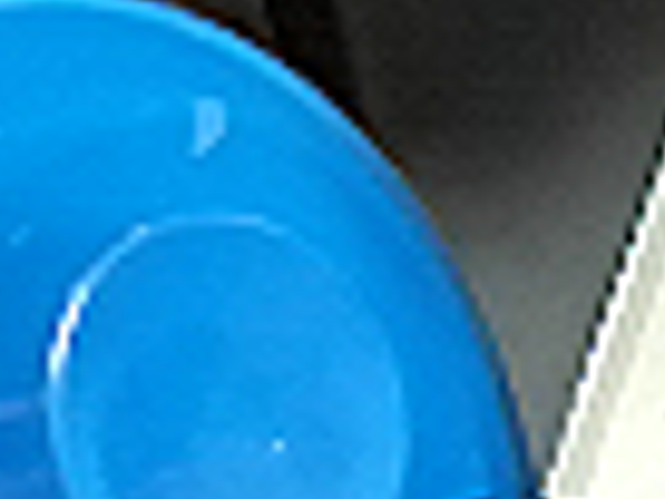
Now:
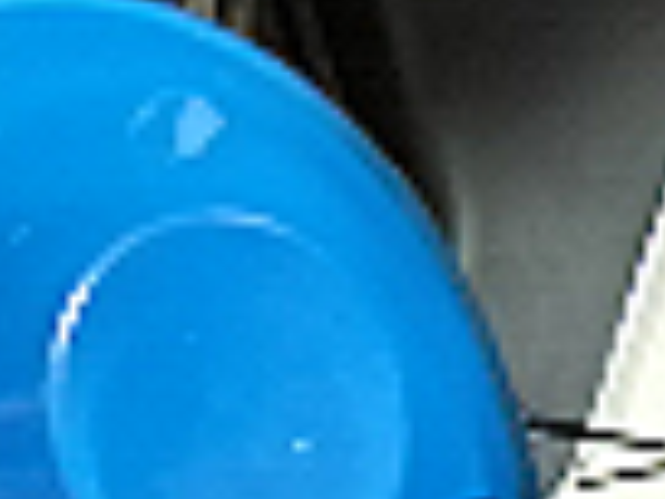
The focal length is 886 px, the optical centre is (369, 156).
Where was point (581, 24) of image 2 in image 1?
[542, 102]
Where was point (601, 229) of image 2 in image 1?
[556, 302]
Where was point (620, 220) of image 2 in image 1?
[575, 293]
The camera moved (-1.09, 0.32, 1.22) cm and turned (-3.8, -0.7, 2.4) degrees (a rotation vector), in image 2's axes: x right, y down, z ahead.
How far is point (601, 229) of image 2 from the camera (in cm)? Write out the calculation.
Match in image 1: (556, 302)
Lens distortion: small
Corrected for the turn = (556, 302) rotated by (3.8, 0.7, -2.4) degrees = (570, 234)
Parallax in x = 570 - 601 = -31 px
Pixels from centre = 570 - 369 = 201 px
Depth = (focal length · move right - pixels from centre · move ahead) / parallax = (886 · (-1.09) - 201 · 1.22) / (-31) = (-965.74 - 245.22) / (-31) = -1210.96 / (-31) = 39.1 cm
